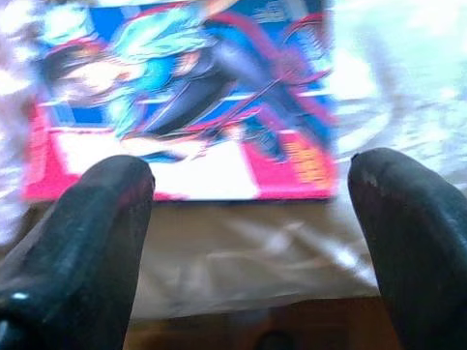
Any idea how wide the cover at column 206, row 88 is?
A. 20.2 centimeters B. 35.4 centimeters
A. 20.2 centimeters
